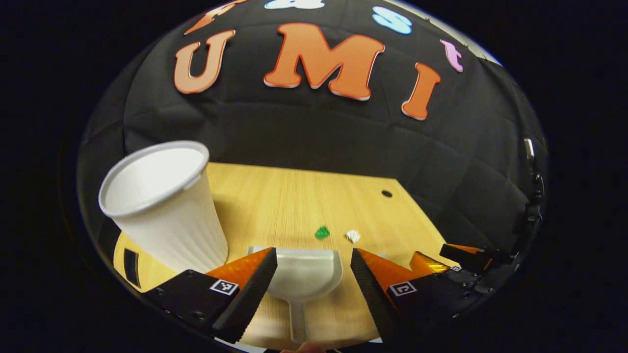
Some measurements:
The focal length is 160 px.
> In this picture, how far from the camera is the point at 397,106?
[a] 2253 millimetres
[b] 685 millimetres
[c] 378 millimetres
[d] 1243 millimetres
c
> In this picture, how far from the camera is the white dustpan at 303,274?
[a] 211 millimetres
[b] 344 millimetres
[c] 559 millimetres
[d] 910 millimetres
a
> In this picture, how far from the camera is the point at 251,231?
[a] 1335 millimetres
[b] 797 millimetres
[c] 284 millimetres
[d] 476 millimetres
c
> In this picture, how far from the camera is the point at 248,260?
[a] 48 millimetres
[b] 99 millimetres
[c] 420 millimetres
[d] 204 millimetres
b
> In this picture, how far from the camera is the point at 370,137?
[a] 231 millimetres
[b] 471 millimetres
b
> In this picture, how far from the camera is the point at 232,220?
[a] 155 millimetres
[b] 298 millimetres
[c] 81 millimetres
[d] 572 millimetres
b
